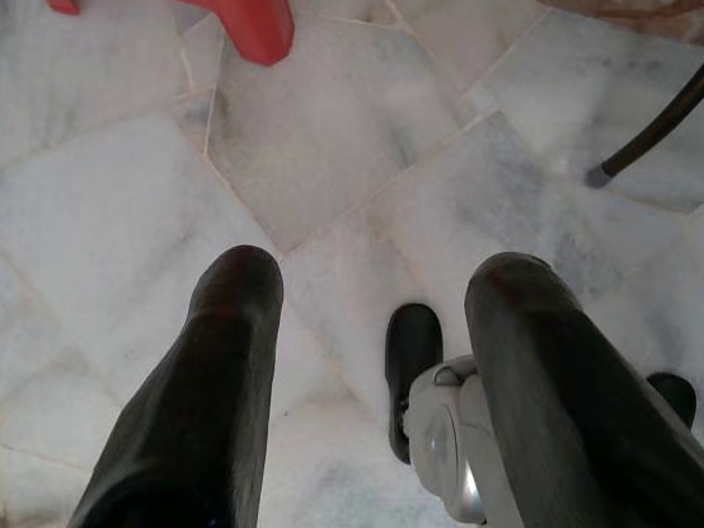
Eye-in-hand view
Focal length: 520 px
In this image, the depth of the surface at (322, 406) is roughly 661 mm.
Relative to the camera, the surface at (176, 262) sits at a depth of 676 mm.
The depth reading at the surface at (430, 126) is 675 mm.
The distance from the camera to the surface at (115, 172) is 684 mm.
